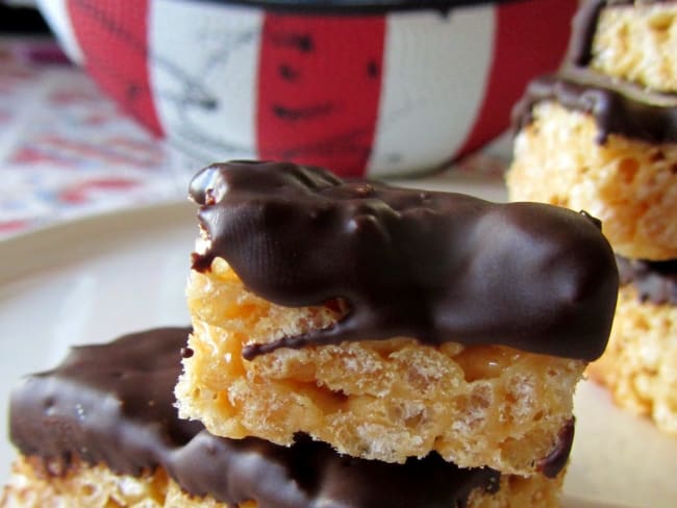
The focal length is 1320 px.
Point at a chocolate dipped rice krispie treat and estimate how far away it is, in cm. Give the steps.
Location: (392, 319)
Endpoints: (189, 290), (604, 347)
Size in the image = √((604 − 189)² + (347 − 290)²) = 419 px
True size ≈ 4.8 cm
Depth = focal length × true size / size in the image = 1320 × 4.8 / 419 = 15.1 cm
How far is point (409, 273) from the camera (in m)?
0.149
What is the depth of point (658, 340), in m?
0.192
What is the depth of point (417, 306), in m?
0.149
